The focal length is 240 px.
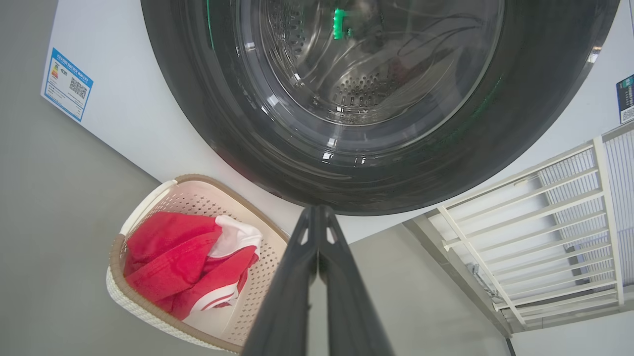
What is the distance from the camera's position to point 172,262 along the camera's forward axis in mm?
381

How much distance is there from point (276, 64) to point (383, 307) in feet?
3.40

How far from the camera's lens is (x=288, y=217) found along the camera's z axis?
49.7 centimetres

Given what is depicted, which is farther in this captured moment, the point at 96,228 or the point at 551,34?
the point at 96,228

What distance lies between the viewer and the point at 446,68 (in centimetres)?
32.4

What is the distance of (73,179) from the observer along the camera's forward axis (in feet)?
1.27

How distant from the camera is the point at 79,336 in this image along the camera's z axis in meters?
0.33

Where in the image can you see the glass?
(366, 65)

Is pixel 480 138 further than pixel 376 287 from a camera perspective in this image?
No

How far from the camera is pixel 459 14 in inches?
11.20

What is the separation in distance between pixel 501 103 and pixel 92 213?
63.8 centimetres

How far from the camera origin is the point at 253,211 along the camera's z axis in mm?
496

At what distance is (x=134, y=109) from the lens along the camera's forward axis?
378mm

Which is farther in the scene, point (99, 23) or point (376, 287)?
point (376, 287)

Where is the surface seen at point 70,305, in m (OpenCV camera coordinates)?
(-0.359, 0.169, 0.330)

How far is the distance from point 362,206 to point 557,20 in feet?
1.05

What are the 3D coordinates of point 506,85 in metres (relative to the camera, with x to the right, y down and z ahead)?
(0.233, -0.129, 0.288)

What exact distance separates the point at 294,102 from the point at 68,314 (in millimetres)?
459
